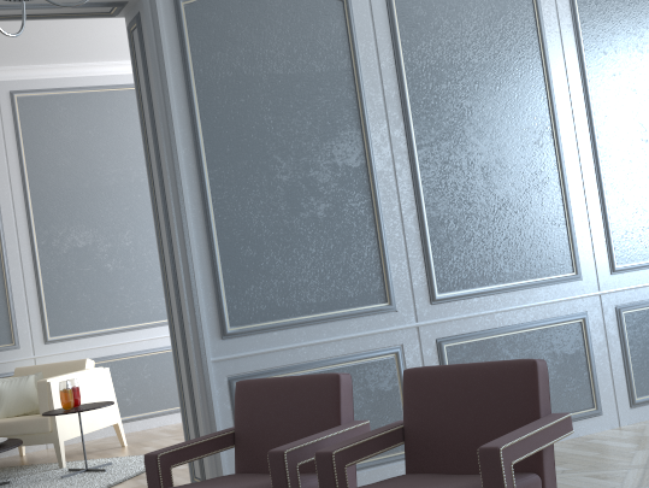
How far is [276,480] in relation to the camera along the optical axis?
305 centimetres

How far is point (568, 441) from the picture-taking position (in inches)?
197

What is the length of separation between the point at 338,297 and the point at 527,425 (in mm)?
1895

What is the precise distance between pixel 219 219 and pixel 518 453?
6.91 feet

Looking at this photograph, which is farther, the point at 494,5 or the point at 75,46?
the point at 75,46

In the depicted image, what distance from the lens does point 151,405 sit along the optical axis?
26.1ft

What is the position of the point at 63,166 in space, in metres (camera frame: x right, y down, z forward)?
(-1.91, -0.56, 7.85)

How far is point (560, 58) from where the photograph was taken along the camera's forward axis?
17.2 ft

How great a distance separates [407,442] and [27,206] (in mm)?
5212

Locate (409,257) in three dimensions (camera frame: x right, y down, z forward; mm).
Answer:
(386, 60, 4808)

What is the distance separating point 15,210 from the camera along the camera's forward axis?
7.69 m

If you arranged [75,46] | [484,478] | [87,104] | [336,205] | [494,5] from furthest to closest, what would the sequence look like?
[87,104] → [75,46] → [494,5] → [336,205] → [484,478]

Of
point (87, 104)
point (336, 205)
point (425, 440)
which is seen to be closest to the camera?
point (425, 440)

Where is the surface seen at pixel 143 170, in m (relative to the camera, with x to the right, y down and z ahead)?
(-1.37, -0.56, 8.09)

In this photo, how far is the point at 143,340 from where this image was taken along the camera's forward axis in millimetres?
7972

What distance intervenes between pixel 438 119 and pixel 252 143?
93 cm

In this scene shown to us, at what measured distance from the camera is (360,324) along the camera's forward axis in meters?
4.68

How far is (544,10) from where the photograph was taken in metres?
5.23

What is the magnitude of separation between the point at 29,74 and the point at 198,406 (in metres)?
4.22

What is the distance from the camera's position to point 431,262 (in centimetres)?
484

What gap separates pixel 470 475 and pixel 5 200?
5488 millimetres

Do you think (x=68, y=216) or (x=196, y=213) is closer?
(x=196, y=213)

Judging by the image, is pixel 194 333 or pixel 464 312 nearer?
pixel 194 333
